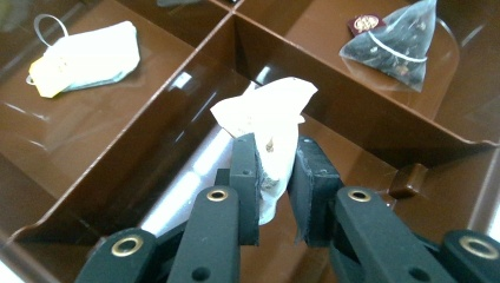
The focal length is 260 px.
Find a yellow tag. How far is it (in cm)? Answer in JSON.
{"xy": [52, 77], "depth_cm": 15.5}
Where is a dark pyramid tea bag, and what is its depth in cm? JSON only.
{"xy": [394, 50], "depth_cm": 15.5}
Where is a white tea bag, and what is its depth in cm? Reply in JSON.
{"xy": [265, 111], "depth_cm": 9.5}
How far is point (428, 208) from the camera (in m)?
0.113
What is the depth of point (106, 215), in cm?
12.4
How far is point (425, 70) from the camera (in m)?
0.161
